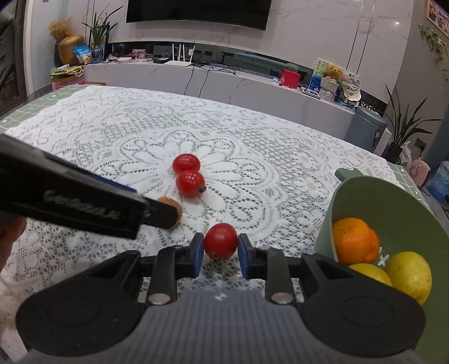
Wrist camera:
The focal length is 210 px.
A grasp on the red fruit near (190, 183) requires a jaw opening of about 2.9 centimeters.
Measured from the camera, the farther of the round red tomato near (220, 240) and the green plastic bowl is the green plastic bowl.
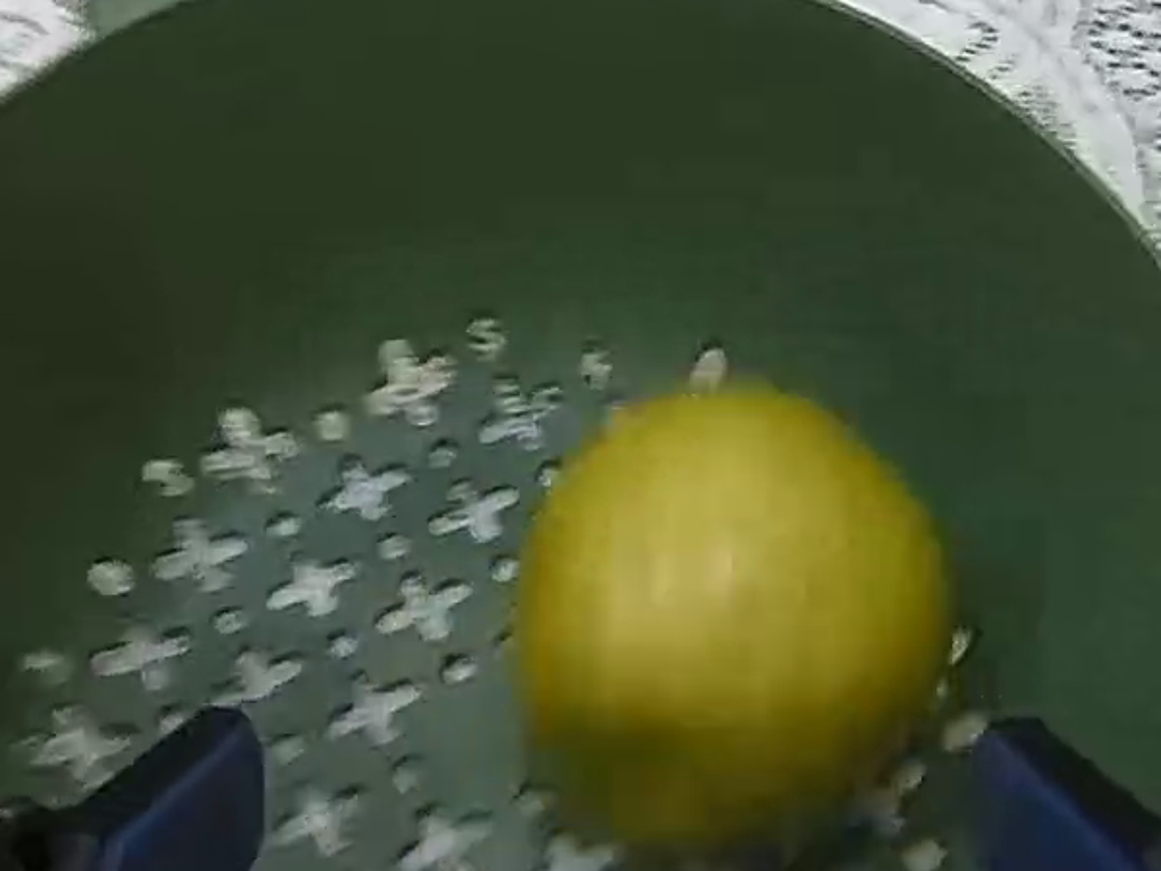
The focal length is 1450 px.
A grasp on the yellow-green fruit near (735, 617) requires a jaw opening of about 5.9 centimeters.
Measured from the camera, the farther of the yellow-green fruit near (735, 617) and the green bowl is the green bowl.
